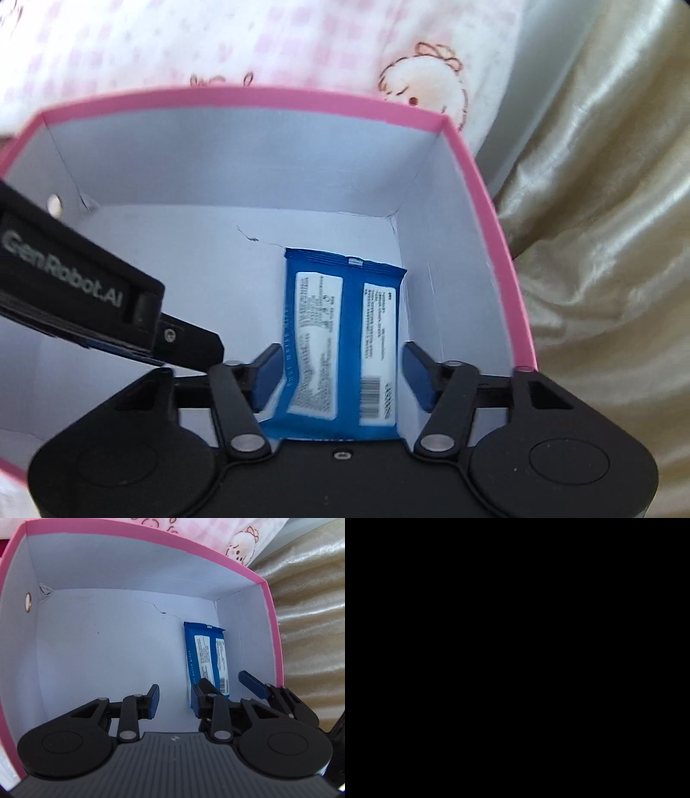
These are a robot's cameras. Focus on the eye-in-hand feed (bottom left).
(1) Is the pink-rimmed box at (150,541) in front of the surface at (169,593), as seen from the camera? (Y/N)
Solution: Y
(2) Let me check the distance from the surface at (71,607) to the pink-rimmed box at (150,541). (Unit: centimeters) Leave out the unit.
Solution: 11.6
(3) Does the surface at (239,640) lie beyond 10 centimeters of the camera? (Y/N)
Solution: Y
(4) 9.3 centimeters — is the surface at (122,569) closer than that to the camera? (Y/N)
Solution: N
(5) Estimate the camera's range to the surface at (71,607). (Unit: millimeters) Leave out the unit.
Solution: 153
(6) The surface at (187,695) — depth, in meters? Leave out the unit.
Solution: 0.228
